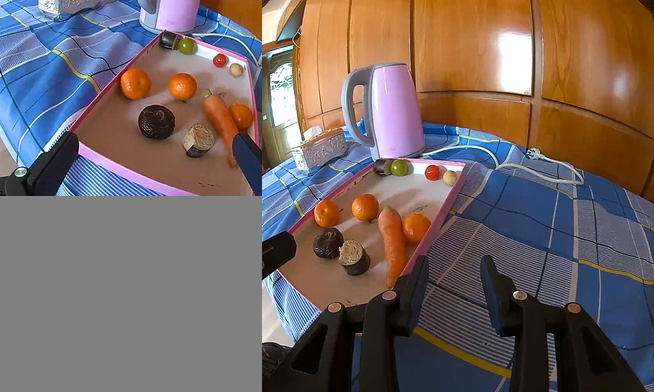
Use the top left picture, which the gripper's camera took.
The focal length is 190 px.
More than 9 cm wide: is that true of the dark wrinkled round fruit at <157, 120>?
no

Range to the green fruit at <186, 46>? (Unit: cm) Roughly is fine. Reply in plain English.
Looking through the camera, the green fruit at <186, 46> is about 35 cm away.

Tell which is farther away: the carrot at <220, 121> or the pale small fruit at <235, 70>. Reply in plain English.
In this photo, of the carrot at <220, 121> and the pale small fruit at <235, 70>, the more distant one is the pale small fruit.

For this image, determine the depth of the red tomato at <220, 60>. (Unit: cm) Roughly is fine. Reply in plain English.
The red tomato at <220, 60> sits 34 cm from the camera.

